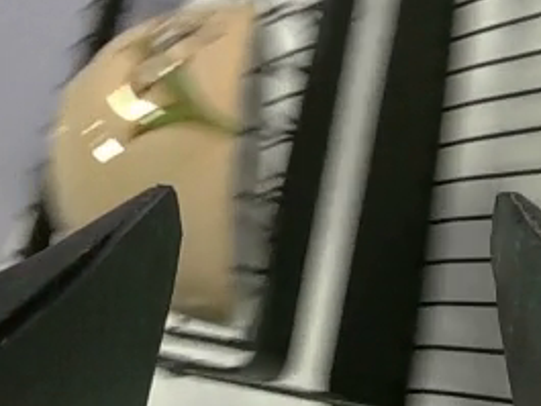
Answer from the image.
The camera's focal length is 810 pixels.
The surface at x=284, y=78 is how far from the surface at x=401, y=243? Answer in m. 0.105
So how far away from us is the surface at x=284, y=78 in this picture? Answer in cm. 26.8
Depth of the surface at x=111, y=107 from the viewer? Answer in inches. 10.3
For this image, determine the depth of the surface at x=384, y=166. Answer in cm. 33.7
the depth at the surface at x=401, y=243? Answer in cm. 33.9
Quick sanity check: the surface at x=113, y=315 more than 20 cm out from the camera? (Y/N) N
